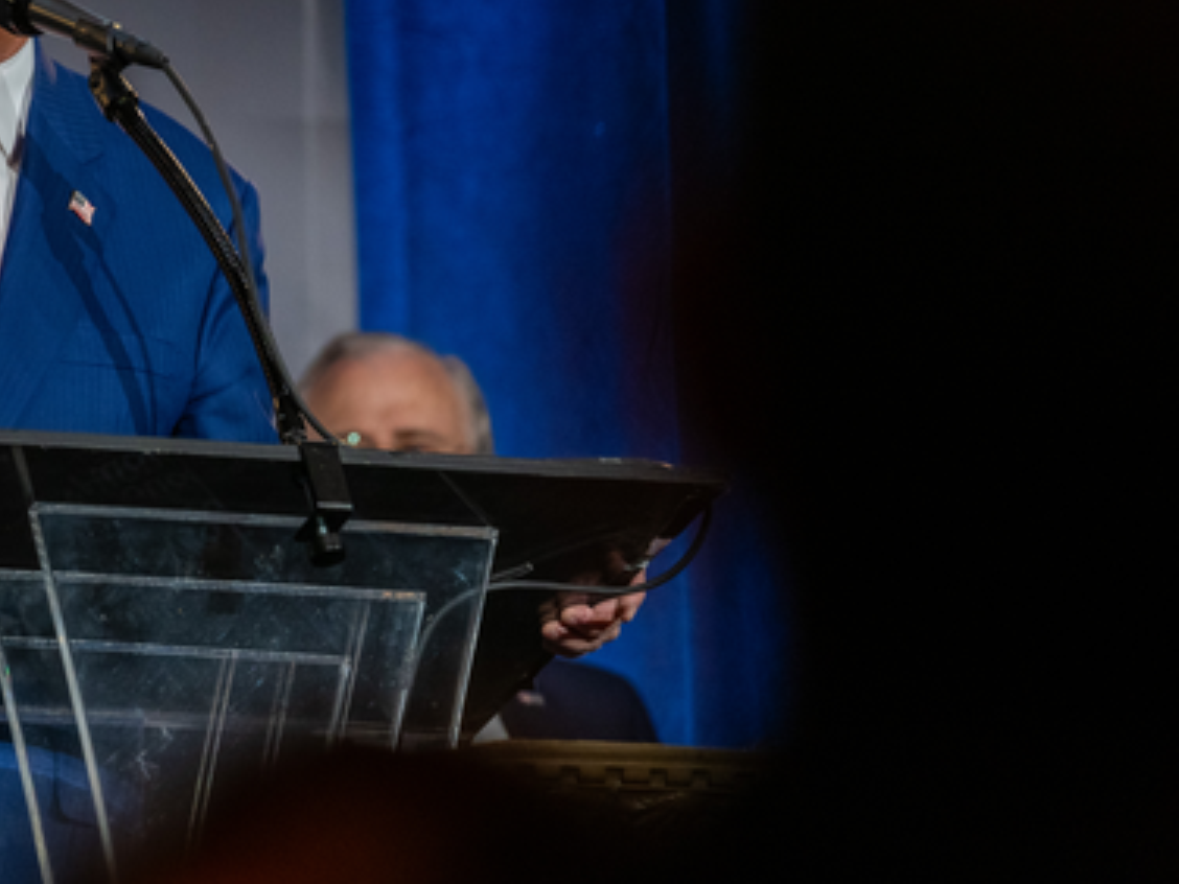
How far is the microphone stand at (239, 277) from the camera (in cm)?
661.1
